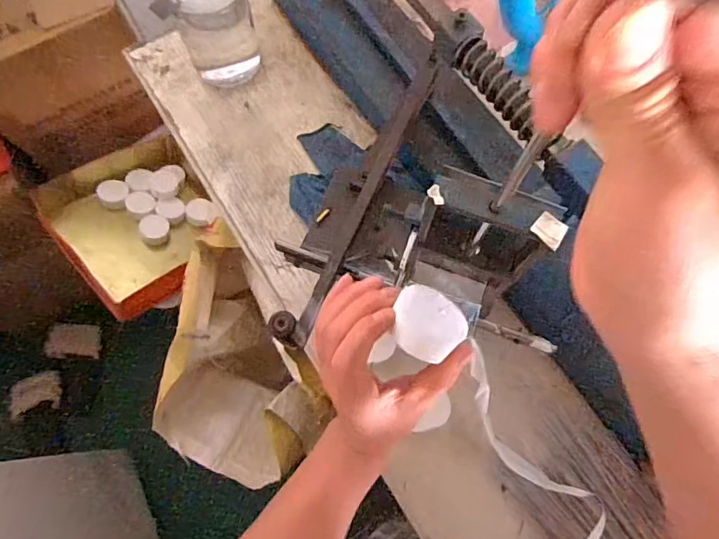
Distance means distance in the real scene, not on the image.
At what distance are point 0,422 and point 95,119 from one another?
2.452ft

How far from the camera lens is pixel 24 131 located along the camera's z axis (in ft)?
2.658

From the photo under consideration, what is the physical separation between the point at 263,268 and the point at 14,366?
36.31 inches

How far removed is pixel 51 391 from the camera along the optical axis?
116.4 centimetres

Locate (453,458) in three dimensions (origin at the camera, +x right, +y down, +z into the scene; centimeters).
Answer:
(8.6, 17.2, 44.9)

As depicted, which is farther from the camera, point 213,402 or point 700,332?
point 213,402

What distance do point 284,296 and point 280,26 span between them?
1.163ft

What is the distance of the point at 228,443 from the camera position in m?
0.588

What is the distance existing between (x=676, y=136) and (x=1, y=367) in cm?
131.9

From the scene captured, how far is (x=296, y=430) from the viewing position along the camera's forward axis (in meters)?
0.546

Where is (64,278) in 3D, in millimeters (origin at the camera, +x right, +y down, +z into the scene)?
(-652, 20, 1090)

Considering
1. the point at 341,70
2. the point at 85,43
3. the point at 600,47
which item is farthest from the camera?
the point at 85,43

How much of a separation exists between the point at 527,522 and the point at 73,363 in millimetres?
1125

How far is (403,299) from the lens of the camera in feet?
1.023

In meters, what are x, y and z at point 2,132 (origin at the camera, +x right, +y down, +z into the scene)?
(-0.574, -0.220, 0.791)

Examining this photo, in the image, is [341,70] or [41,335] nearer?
[341,70]

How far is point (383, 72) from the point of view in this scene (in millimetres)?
561

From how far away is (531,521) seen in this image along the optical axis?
0.428 m

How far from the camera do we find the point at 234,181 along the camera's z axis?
548mm

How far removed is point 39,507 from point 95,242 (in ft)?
1.396

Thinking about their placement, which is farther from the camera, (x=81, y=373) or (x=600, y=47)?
(x=81, y=373)

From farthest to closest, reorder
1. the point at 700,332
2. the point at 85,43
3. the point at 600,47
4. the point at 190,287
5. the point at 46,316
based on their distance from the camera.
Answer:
the point at 46,316
the point at 85,43
the point at 190,287
the point at 700,332
the point at 600,47

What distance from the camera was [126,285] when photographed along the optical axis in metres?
0.788
